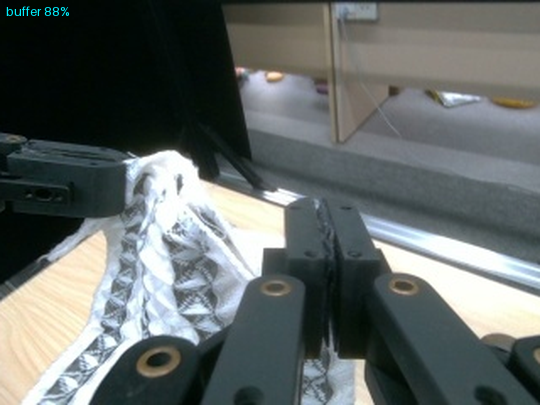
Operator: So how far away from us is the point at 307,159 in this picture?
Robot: 5.7 feet
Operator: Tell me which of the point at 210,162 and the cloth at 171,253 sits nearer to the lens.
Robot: the cloth at 171,253
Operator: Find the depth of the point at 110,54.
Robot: 4.0 feet
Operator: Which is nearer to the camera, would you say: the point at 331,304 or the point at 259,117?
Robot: the point at 331,304
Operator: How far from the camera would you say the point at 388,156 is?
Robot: 5.3 feet
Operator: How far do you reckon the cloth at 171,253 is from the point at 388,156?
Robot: 5.3 feet
